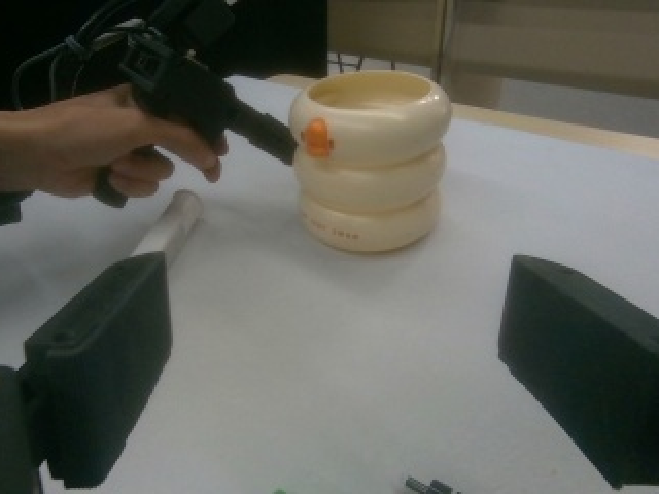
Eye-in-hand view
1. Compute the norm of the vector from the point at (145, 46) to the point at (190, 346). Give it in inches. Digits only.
6.8
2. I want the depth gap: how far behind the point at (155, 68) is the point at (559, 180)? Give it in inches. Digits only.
5.3
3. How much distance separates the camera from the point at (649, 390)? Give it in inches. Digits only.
2.7
